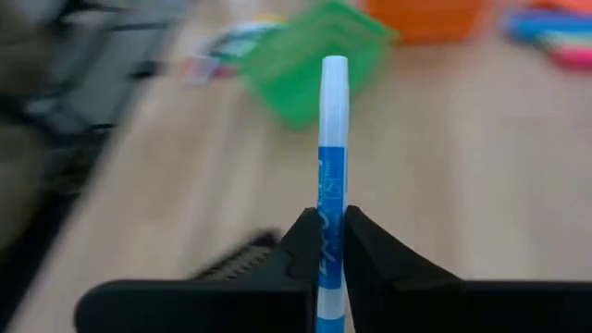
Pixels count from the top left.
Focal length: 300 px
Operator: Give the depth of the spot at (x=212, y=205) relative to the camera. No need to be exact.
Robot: 32 centimetres
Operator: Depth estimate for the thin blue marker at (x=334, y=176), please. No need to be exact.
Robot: 10 centimetres
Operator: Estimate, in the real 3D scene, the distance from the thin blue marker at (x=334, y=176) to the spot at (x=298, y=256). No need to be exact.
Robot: 3 centimetres
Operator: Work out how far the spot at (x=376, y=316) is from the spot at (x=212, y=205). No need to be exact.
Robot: 27 centimetres
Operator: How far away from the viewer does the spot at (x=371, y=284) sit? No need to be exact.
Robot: 7 centimetres
